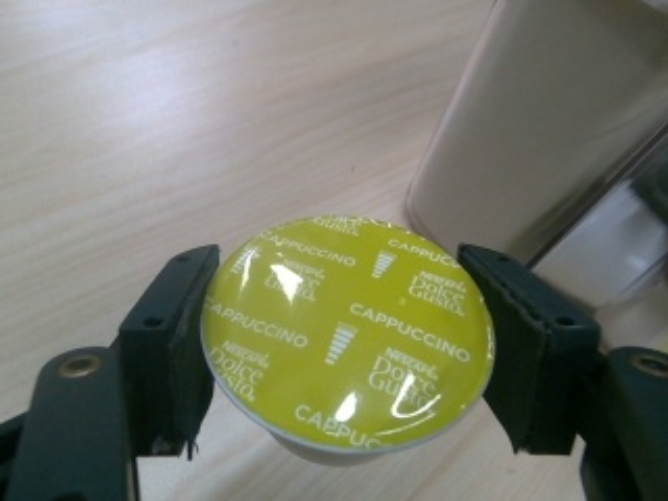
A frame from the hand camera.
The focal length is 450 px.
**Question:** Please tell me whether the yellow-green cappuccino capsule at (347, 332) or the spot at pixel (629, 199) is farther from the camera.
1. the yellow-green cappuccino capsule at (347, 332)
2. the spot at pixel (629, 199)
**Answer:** 2

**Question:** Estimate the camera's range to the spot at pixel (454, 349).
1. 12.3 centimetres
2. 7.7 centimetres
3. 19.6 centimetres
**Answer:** 2

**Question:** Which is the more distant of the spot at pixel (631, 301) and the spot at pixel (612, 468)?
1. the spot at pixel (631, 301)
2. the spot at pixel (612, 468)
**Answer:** 1

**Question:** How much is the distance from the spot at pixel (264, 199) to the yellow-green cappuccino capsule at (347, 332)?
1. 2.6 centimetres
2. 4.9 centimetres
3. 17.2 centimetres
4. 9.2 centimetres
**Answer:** 3

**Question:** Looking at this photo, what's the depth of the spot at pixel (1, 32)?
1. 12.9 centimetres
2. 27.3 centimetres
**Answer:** 2

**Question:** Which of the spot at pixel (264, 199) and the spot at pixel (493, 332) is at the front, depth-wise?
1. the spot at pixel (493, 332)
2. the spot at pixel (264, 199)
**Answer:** 1

